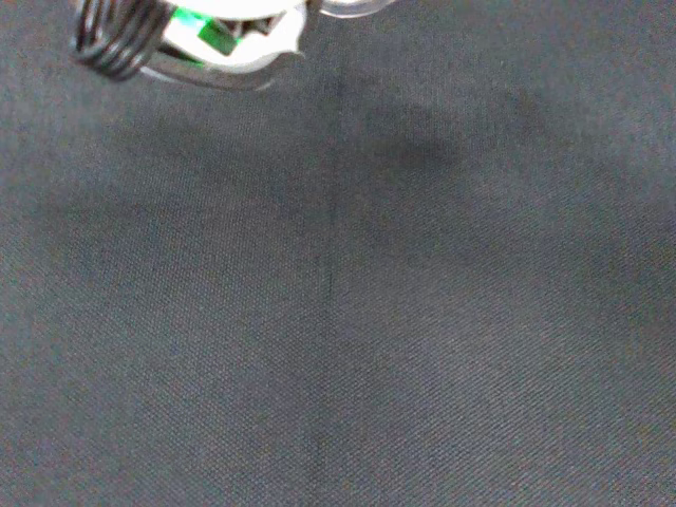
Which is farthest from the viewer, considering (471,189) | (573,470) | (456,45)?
(456,45)

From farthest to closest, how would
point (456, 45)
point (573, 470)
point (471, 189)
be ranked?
1. point (456, 45)
2. point (471, 189)
3. point (573, 470)

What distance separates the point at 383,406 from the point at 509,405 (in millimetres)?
28

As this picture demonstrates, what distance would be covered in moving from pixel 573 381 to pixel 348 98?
92mm

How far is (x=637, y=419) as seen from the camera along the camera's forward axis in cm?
14.6

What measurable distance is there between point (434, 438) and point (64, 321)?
0.273 ft

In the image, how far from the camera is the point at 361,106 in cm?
17.6

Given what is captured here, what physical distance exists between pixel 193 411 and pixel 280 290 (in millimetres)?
33

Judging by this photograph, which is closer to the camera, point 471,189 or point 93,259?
point 93,259

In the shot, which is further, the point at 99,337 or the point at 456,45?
the point at 456,45

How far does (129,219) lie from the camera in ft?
0.50

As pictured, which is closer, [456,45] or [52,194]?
[52,194]

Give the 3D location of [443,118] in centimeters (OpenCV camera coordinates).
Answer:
(2.8, -3.7, 17.7)

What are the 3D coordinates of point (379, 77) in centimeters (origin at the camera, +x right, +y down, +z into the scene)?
(1.1, -5.0, 18.1)

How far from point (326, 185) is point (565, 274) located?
0.207ft

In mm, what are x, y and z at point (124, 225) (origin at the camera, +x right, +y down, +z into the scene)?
(-51, -7, 152)

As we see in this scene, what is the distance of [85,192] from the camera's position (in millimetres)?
154

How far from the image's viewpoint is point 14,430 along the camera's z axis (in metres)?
0.13

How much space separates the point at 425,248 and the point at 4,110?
0.359ft

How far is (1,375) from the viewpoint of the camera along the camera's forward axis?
0.438ft

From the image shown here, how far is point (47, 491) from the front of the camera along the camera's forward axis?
4.93 inches

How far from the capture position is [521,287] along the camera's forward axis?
15.7 centimetres

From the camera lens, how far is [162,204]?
0.15 metres
